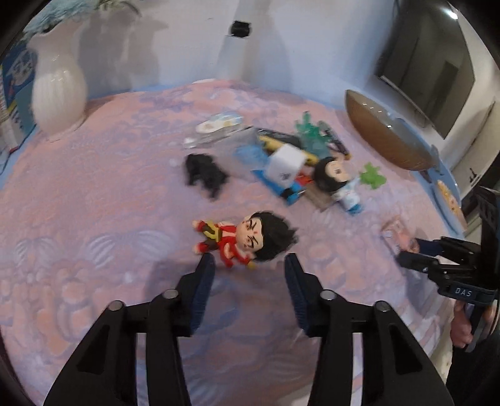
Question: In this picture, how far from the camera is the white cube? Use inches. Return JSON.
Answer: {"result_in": 6.1}

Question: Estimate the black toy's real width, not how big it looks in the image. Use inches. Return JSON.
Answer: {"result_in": 1.1}

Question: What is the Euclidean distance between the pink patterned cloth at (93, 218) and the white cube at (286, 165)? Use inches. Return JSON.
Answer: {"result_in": 6.5}

